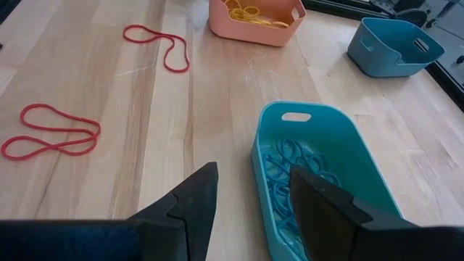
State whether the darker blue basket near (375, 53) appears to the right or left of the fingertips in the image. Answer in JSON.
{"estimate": "right"}

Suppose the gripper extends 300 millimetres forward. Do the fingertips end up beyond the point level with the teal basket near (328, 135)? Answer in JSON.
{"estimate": true}

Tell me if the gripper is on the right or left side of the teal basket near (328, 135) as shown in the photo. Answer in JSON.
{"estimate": "left"}

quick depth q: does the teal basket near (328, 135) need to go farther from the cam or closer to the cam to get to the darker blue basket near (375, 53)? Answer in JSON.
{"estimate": "farther"}

